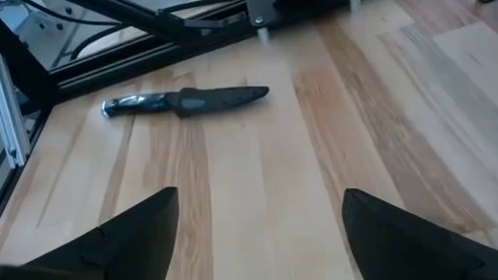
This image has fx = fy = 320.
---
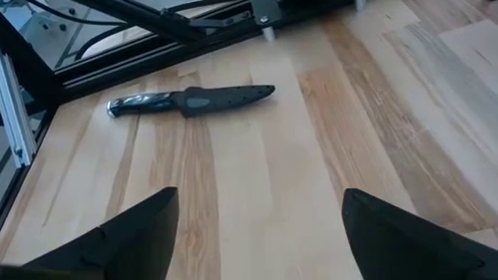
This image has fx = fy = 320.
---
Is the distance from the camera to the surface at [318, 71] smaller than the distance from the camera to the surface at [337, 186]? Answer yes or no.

No

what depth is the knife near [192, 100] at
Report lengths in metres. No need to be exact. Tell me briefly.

0.33 meters.

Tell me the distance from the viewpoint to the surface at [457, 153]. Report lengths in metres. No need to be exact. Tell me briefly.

0.22 meters or so.

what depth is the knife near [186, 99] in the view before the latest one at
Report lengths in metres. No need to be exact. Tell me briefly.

The knife near [186, 99] in the view before the latest one sits about 0.33 meters away.

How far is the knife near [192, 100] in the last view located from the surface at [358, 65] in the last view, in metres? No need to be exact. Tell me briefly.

About 0.16 meters apart.

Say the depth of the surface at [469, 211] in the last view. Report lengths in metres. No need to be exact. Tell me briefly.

0.19 meters or so.

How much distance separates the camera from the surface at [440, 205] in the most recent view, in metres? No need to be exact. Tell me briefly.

The camera is 0.20 meters from the surface at [440, 205] in the most recent view.

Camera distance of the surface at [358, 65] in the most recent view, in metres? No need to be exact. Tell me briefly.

Depth: 0.31 meters.

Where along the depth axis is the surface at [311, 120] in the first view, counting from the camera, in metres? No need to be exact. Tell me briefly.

About 0.28 meters from the camera.

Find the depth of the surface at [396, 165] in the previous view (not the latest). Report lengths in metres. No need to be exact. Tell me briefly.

0.23 meters or so.

